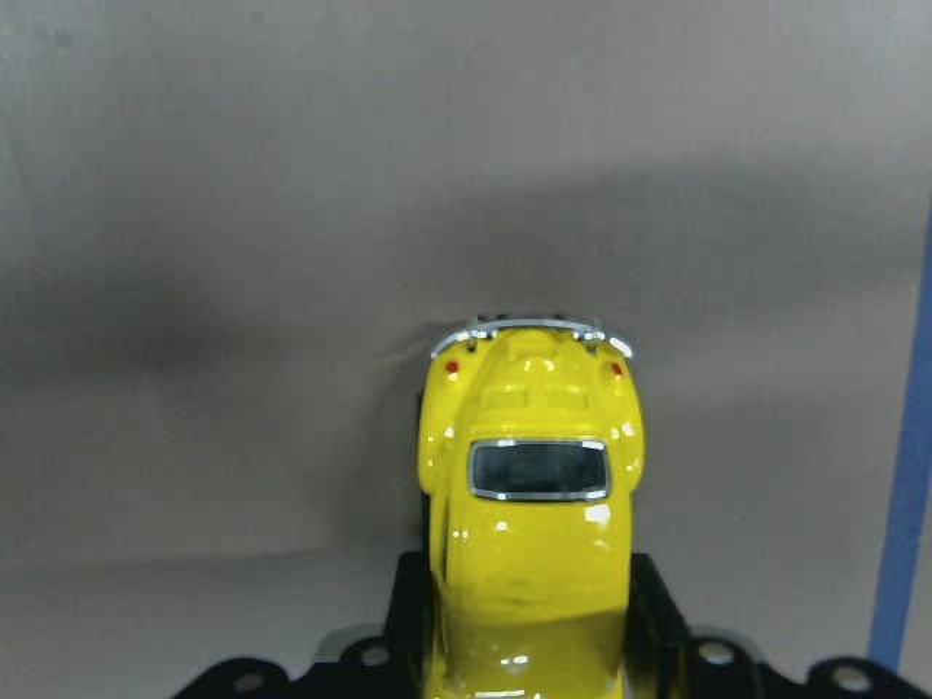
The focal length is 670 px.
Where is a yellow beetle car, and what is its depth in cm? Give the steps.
Location: (532, 430)
Opposite edges: (430, 508), (629, 508)
Apparent size = 629 - 430 = 199 px
True size: about 4.0 cm
Depth = focal length * true size / apparent size = 670 * 4.0 / 199 = 13.5 cm
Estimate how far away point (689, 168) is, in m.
0.137
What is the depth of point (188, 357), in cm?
14.1
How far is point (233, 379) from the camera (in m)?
0.143
